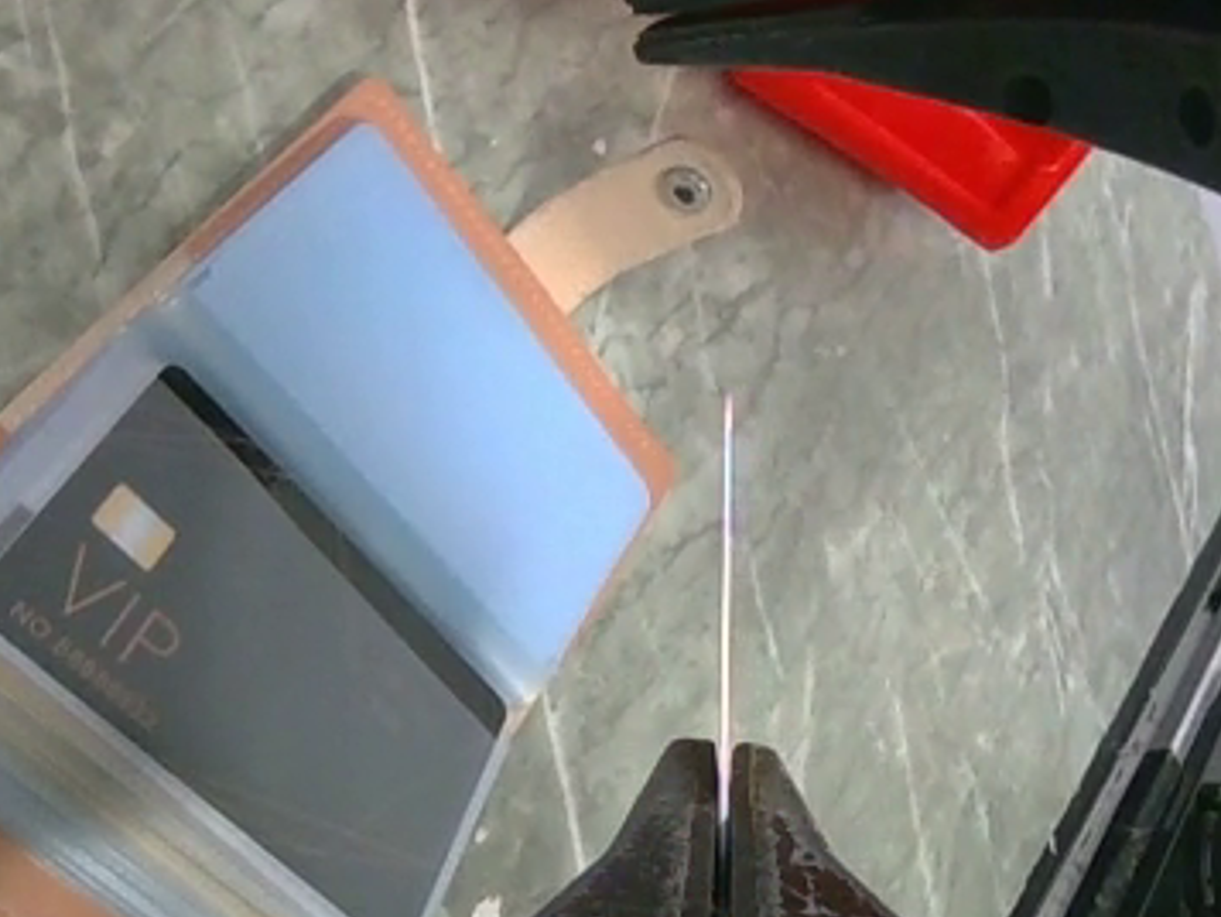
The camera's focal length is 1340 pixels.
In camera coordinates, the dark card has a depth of 19.5cm.
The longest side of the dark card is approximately 8.3cm.
